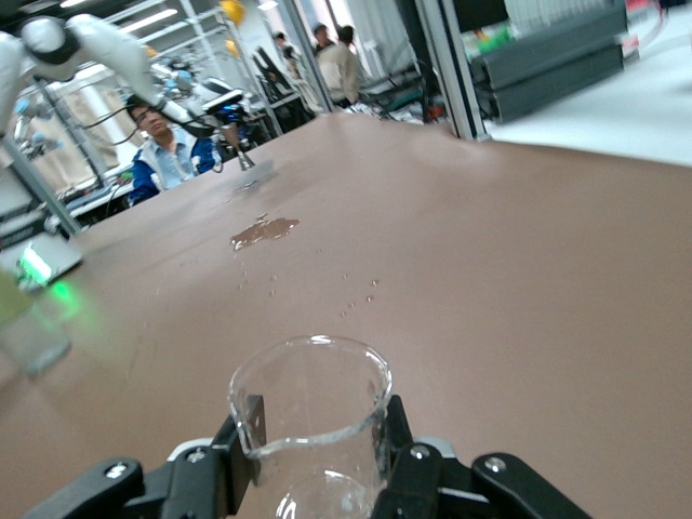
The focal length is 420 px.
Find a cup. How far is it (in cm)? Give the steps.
Position in the image: (318, 451)
Endpoints: (237, 427), (384, 427)
Size in the image = 384 - 237 = 147 px
Actual size: about 4.7 cm
Distance = focal length * actual size / size in the image = 420 * 4.7 / 147 = 13.4 cm
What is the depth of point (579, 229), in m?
0.39
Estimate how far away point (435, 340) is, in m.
0.34
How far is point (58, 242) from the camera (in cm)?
109.4
